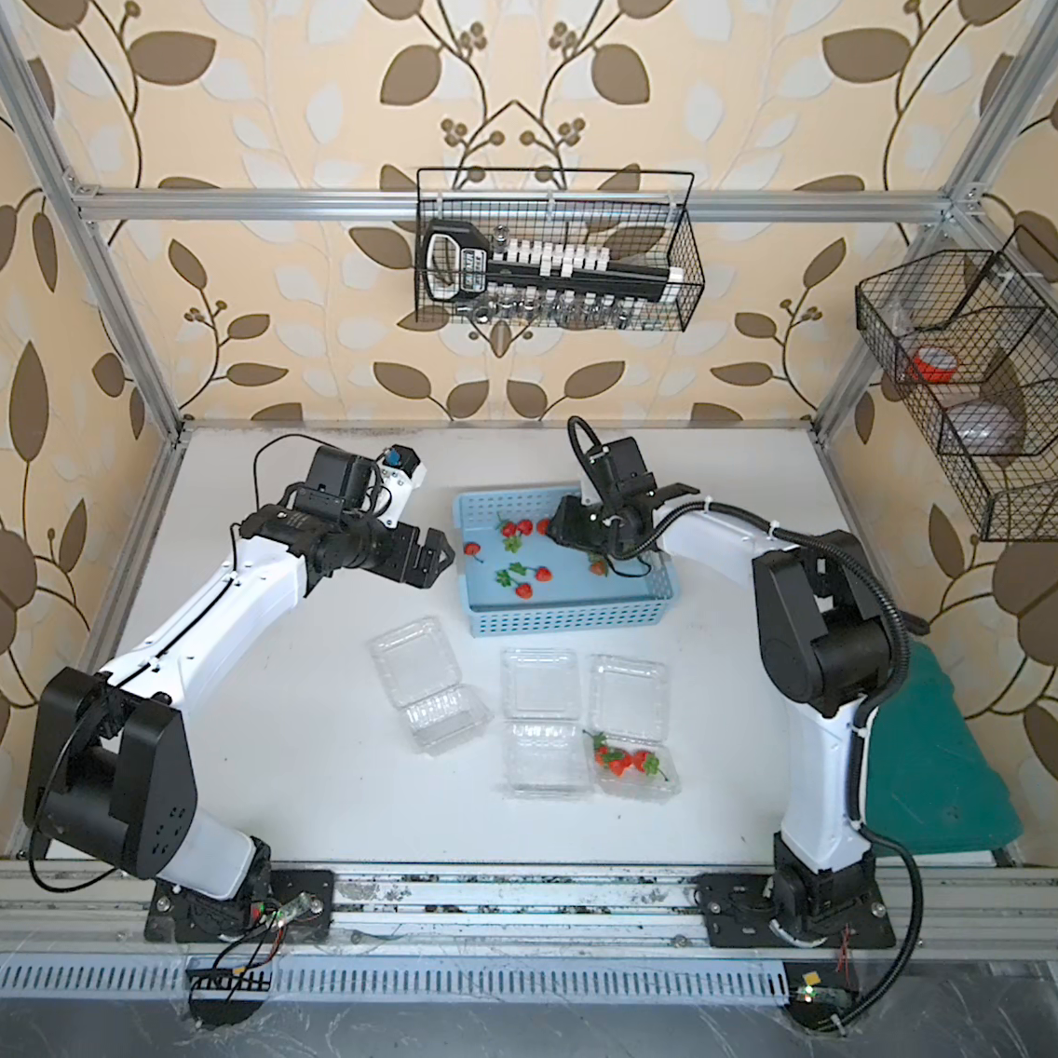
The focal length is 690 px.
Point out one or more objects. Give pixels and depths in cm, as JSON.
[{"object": "red tape roll", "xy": [930, 365], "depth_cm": 82.8}, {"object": "black white tool set", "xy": [497, 278], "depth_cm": 87.4}]
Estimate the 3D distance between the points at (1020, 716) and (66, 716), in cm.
103.9
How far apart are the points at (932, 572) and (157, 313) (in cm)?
124.6
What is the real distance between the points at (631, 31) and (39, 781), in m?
0.93
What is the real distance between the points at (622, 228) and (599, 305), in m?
0.14
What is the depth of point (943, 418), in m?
0.73
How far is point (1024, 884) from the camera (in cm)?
78.6
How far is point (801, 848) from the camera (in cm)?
65.1
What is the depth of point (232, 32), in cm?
80.4
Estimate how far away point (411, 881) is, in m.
0.78
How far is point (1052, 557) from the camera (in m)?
0.79
